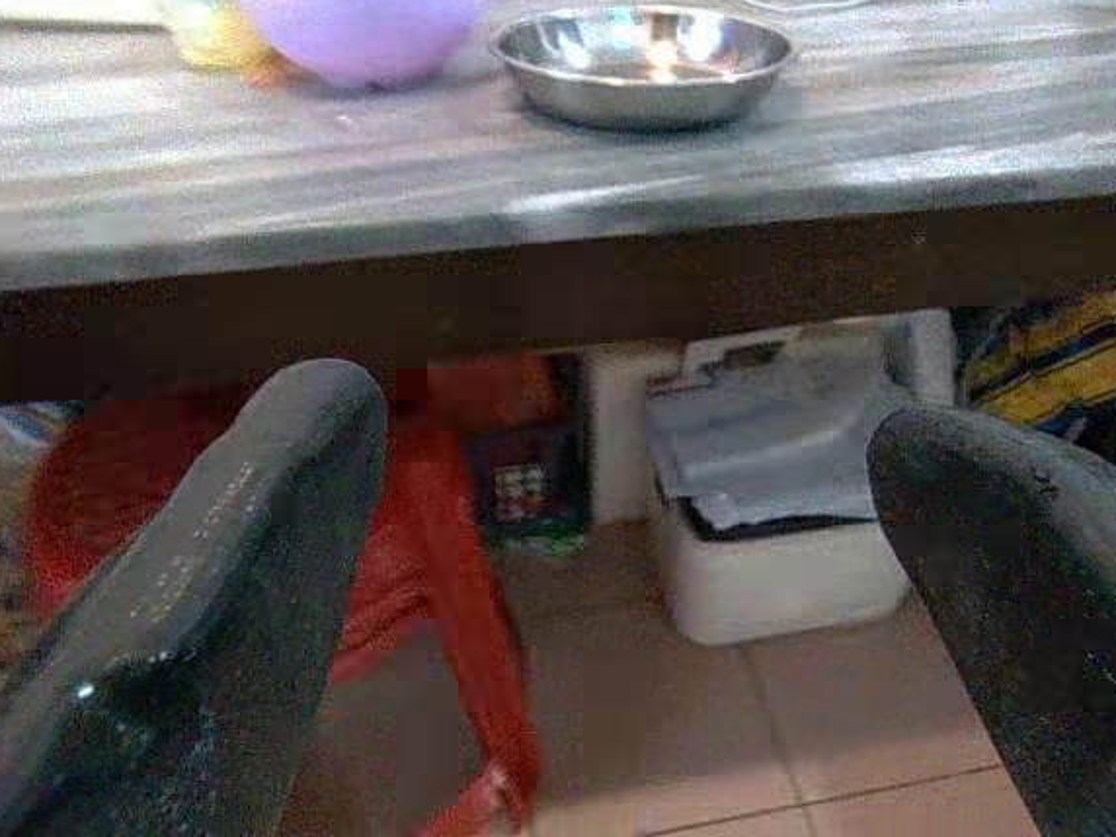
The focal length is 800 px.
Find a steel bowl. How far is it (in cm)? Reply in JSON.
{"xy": [642, 65], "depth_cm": 42.0}
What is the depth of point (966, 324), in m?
1.075
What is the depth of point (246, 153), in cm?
35.2
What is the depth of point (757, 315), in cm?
33.5
